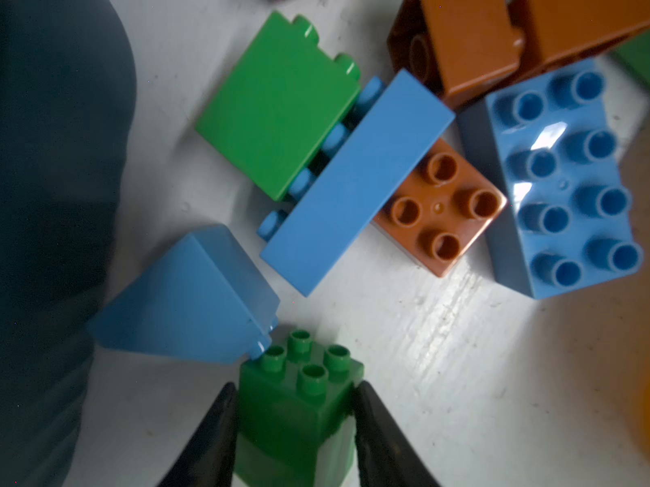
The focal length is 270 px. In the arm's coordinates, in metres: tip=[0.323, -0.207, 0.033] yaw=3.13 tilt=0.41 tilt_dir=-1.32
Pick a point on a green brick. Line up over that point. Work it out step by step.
Green brick: pixel (288, 92)
Spot straight below the gripper: (294, 395)
Error right in the image ~ 0.000 m
Error up in the image ~ 0.090 m
Image right, in the arm's axes = (cos(yaw), sin(yaw)) = (cos(3.13), sin(3.13)) = (-1.000, 0.012)
Image up, in the arm's axes = (-sin(yaw), cos(yaw)) = (-0.012, -1.000)
Move = error right * image right + error up * image up = 0.000 * (-1.000, 0.012) + 0.090 * (-0.012, -1.000) = (-0.001, -0.090) m
Target = tip + move = (0.323, -0.207) + (-0.001, -0.090) = (0.322, -0.297) m
Distance to move = sqrt((-0.001)**2 + (-0.090)**2) = 0.090 m
Lined up already (within 0.02 m)? 0.090 >= 0.02, so no
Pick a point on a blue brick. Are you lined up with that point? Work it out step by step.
Blue brick: pixel (196, 310)
Spot straight below the gripper: (294, 395)
Error right in the image ~ -0.029 m
Error up in the image ~ 0.031 m
Image right, in the arm's axes = (cos(yaw), sin(yaw)) = (cos(3.13), sin(3.13)) = (-1.000, 0.012)
Image up, in the arm's axes = (-sin(yaw), cos(yaw)) = (-0.012, -1.000)
Move = error right * image right + error up * image up = -0.029 * (-1.000, 0.012) + 0.031 * (-0.012, -1.000) = (0.029, -0.031) m
Target = tip + move = (0.323, -0.207) + (0.029, -0.031) = (0.352, -0.238) m
Distance to move = sqrt(0.029**2 + (-0.031)**2) = 0.042 m
Lined up (within 0.02 m)? 0.042 >= 0.02, so no
